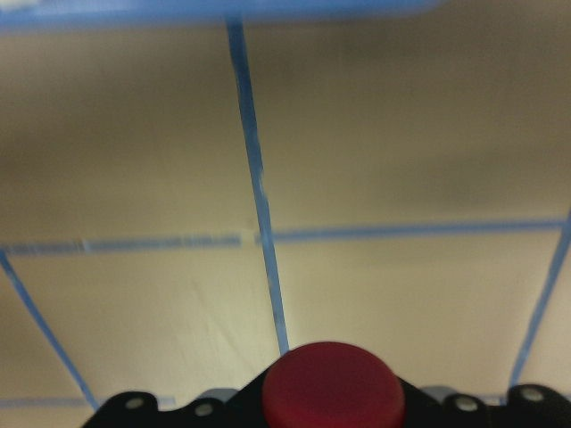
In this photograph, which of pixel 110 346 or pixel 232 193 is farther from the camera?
pixel 110 346

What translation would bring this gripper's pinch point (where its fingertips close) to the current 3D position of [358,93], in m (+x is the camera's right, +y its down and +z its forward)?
(0.034, -0.139, 0.117)

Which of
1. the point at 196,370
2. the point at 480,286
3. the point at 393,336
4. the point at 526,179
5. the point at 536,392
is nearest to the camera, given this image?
the point at 536,392

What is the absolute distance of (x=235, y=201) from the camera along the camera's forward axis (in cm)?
33.4

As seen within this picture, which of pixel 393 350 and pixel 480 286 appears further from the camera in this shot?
pixel 393 350

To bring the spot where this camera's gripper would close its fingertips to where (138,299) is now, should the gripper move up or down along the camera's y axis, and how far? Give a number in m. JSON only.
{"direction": "down", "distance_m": 0.026}

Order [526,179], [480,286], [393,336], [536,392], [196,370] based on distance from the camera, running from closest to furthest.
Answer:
[536,392]
[526,179]
[480,286]
[393,336]
[196,370]

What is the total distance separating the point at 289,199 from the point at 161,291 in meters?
0.165

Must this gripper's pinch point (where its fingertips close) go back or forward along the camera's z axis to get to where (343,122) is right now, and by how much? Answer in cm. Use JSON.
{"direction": "forward", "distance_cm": 13.0}

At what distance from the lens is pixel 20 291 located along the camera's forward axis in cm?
40.7

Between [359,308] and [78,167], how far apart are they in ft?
0.906

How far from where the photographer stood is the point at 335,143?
0.985 feet

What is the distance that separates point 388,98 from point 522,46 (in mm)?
85

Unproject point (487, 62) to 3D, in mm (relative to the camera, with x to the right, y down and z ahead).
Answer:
(126, -95, 261)

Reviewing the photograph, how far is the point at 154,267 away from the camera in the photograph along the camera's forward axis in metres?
0.380

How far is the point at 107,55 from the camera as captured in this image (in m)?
0.273

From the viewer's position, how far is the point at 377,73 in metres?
0.269

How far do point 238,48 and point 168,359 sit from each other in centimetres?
34.2

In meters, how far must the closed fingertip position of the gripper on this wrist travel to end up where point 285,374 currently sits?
0.045

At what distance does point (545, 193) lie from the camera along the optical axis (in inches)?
12.38

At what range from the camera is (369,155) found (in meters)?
0.304

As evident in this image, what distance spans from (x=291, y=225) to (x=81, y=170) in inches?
6.74

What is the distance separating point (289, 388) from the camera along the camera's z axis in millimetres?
114

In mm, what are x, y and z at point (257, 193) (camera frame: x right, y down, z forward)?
(-25, -15, 328)

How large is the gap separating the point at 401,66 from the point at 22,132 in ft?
0.906

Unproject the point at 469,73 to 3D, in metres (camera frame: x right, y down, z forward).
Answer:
(0.116, -0.090, 0.265)

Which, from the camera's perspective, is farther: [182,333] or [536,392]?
[182,333]
